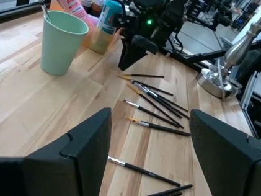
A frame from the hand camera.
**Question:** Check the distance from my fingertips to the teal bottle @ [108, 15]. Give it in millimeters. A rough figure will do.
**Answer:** 436 millimeters.

